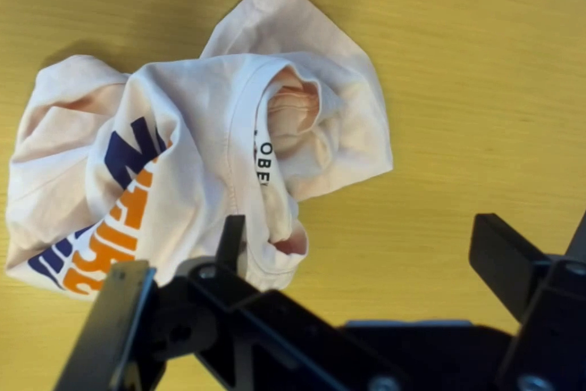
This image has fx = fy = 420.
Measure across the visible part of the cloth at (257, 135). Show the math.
True span: about 24.7 cm
Opposite edges: (15, 148), (388, 129)
Span in pixels = sqrt((388 - 15)^2 + (148 - 129)^2) = 373 px
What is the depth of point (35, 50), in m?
0.25
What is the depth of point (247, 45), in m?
0.27
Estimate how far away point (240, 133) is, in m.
0.24
